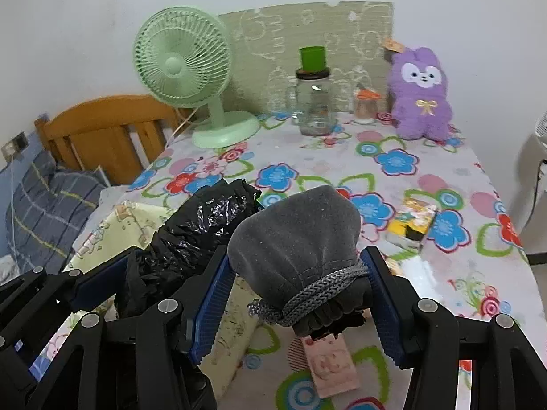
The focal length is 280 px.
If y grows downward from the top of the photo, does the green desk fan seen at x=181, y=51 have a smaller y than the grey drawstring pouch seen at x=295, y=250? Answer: Yes.
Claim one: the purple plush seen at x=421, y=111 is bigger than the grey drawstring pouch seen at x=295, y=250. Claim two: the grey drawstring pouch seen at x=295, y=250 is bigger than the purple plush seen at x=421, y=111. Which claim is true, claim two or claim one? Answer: Claim one.
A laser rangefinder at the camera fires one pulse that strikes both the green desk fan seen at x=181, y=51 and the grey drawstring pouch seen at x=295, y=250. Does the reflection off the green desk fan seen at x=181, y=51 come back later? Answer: Yes.
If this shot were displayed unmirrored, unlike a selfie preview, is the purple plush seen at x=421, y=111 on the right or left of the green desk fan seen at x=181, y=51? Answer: Right.
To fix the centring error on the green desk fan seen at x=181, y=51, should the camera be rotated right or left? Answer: Left.
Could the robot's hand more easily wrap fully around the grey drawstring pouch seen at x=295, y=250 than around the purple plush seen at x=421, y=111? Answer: Yes.
